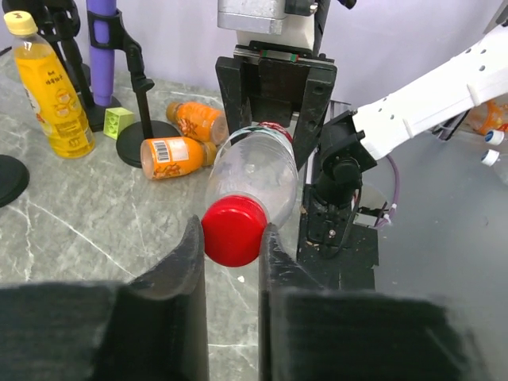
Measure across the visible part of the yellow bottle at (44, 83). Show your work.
Physical size ≈ 5.8 cm
Endpoints: (27, 92), (67, 74)
Size in pixels = √((67 - 27)² + (92 - 74)²) = 44 px
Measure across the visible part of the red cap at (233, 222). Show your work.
Physical size ≈ 3.3 cm
Endpoints: (222, 264), (242, 195)
Size in pixels = √((242 - 222)² + (264 - 195)²) = 72 px
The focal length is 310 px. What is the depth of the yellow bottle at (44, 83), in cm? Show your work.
Depth = focal length × physical size / size in pixels = 310 × 5.8 / 44 = 40.9 cm
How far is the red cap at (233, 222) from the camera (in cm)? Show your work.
Depth = focal length × physical size / size in pixels = 310 × 3.3 / 72 = 14.2 cm
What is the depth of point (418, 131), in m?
0.390
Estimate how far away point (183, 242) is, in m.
0.112
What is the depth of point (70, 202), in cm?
47.2
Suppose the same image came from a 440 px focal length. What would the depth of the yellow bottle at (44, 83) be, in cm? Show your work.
Depth = focal length × physical size / size in pixels = 440 × 5.8 / 44 = 58.0 cm
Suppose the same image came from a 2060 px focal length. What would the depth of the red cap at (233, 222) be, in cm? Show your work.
Depth = focal length × physical size / size in pixels = 2060 × 3.3 / 72 = 94.4 cm
